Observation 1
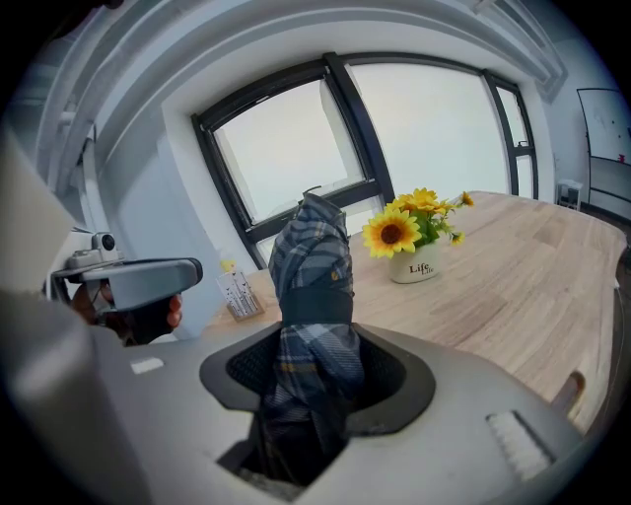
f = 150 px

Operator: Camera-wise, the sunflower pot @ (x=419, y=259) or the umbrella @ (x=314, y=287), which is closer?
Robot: The umbrella
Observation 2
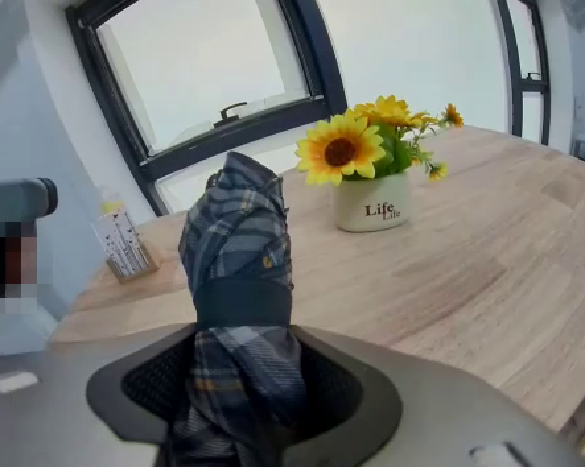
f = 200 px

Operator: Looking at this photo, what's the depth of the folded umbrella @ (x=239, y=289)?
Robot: 9.1 centimetres
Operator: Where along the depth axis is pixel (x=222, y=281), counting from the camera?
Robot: 9.0 centimetres
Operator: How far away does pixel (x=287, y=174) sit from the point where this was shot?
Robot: 59.1 centimetres
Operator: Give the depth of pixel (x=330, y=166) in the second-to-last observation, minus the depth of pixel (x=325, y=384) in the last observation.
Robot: 75.2 centimetres
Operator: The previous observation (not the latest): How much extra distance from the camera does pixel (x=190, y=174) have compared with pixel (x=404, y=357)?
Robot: 49.8 centimetres
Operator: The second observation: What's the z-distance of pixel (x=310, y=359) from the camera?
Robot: 8.8 centimetres
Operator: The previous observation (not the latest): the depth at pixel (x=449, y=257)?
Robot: 28.4 centimetres
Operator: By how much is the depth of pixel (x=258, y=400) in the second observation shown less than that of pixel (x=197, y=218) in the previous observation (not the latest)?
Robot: 48.6 centimetres
